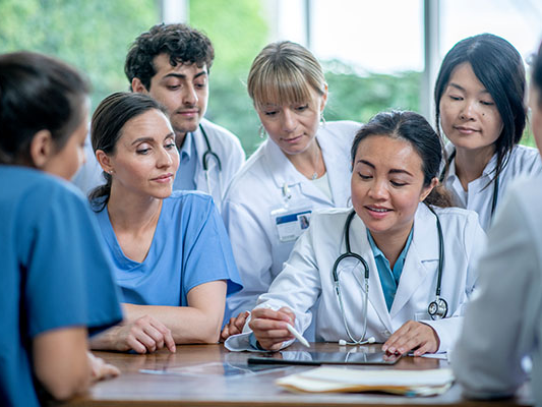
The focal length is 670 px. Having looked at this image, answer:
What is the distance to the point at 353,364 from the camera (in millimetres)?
1532

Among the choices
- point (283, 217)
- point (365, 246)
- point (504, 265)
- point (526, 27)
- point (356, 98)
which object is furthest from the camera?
point (356, 98)

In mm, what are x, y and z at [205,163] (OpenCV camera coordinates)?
(-268, -165, 2765)

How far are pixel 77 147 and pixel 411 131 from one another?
1.00 m

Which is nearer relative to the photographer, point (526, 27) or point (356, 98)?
point (526, 27)

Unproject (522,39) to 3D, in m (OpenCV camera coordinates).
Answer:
(1.48, -0.97, 4.00)

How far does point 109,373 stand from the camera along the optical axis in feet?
4.67

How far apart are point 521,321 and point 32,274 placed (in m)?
0.83

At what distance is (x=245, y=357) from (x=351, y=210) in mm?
616

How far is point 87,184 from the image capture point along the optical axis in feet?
8.92

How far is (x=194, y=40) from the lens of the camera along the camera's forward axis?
2.66 m

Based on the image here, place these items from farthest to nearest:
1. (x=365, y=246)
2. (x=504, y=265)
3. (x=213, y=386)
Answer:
1. (x=365, y=246)
2. (x=213, y=386)
3. (x=504, y=265)

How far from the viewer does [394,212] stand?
1.89 metres

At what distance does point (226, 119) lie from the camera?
522cm

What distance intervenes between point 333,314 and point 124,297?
2.04 ft

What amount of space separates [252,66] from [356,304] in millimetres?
1018

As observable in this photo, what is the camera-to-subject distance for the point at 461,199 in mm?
2356

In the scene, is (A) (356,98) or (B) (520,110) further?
(A) (356,98)

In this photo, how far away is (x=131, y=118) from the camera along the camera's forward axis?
211 centimetres

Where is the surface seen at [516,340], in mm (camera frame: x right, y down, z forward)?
(411, 230, 1137)

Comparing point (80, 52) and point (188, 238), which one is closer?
point (188, 238)

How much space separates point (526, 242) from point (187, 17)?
4394mm

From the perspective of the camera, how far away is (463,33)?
13.8 ft
